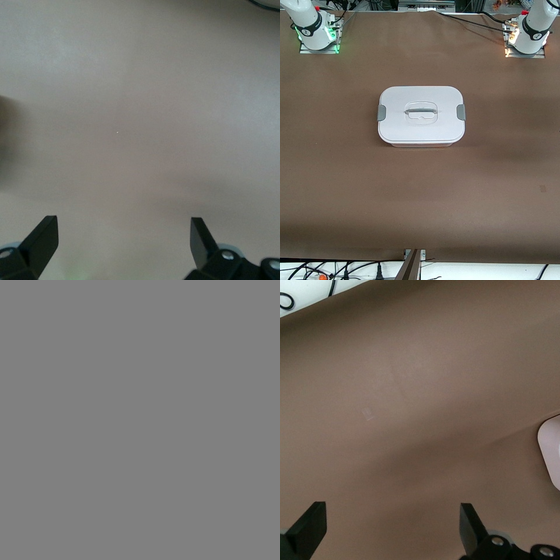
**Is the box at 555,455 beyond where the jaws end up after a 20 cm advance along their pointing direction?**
Yes

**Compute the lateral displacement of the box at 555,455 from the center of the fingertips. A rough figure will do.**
31 cm right

